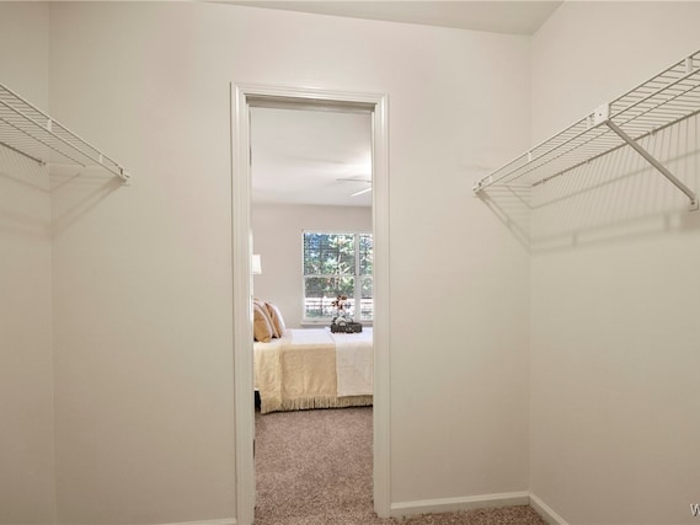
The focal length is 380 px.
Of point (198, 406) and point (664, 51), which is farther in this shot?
point (198, 406)

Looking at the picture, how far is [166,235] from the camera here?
1739mm

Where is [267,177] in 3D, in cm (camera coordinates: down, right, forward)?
(-106, -102, 472)

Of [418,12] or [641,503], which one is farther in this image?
[418,12]

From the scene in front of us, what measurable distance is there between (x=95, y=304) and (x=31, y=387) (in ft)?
1.27

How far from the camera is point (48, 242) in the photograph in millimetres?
1664

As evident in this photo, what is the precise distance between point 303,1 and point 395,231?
3.78ft

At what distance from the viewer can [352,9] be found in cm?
179

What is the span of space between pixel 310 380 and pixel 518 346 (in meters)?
2.12

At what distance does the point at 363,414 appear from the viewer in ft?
11.1

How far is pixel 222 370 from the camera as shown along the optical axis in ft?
5.86

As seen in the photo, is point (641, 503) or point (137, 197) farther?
point (137, 197)

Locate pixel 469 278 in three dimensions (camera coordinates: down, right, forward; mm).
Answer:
(83, 616, 1942)

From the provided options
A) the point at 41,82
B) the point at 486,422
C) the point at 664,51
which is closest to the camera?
the point at 664,51

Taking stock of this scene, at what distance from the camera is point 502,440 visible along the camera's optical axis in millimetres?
1964

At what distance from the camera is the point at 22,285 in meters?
1.51

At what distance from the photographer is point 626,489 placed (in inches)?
55.3

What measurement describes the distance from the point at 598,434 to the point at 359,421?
6.69 feet

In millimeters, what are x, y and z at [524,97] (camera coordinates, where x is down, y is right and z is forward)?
(-866, 918, 1976)

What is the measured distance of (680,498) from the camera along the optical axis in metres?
1.21

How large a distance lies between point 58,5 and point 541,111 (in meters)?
2.29

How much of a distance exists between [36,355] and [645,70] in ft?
8.52

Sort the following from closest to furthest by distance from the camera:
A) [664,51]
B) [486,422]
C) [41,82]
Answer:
[664,51] < [41,82] < [486,422]
